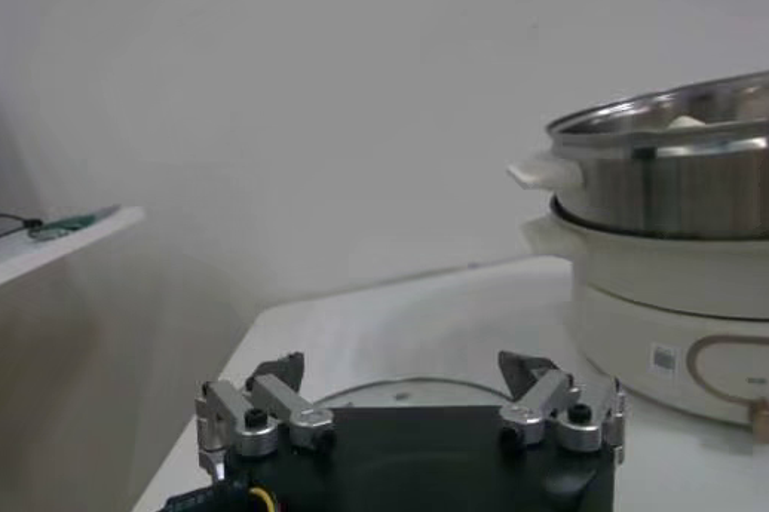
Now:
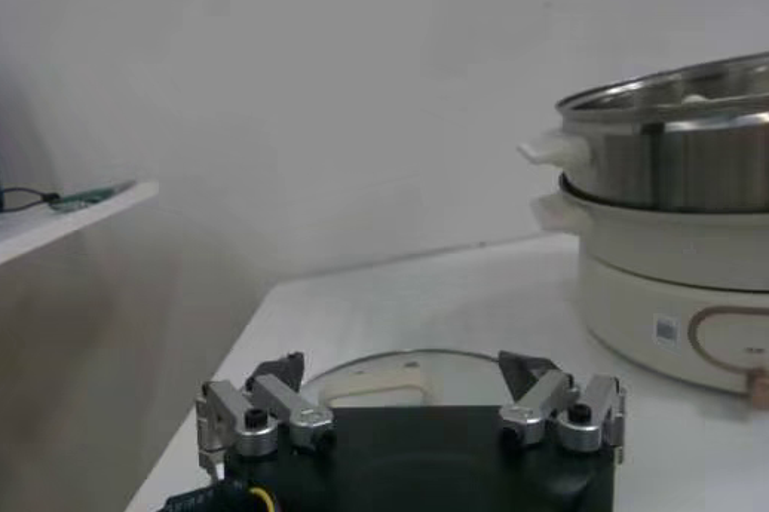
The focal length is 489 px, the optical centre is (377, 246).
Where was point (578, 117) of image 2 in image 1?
[568, 141]
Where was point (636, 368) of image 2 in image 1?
[635, 398]
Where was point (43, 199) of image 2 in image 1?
[24, 225]
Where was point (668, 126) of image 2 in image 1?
[660, 152]
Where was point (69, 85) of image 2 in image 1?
[52, 109]
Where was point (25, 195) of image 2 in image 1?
[6, 221]
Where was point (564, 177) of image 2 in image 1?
[556, 200]
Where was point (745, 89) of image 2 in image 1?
[735, 111]
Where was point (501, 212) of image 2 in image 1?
[492, 233]
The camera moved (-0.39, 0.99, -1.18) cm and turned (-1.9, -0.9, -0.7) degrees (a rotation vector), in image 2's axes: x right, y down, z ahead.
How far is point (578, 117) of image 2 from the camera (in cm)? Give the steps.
Match in image 1: (568, 141)
Lens distortion: small
With the camera's turn undone = (568, 141) rotated by (1.9, 0.9, 0.7) degrees = (580, 126)
Disparity in y = 126 - 117 = 9 px, too small to triangulate
Depth: about 38.5 cm
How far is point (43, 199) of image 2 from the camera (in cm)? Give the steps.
Match in image 1: (24, 225)
Lens distortion: small
With the camera's turn undone = (24, 225) rotated by (1.9, 0.9, 0.7) degrees = (35, 205)
Disparity in x = 35 - 43 = -8 px, too small to triangulate
Depth: about 72.1 cm
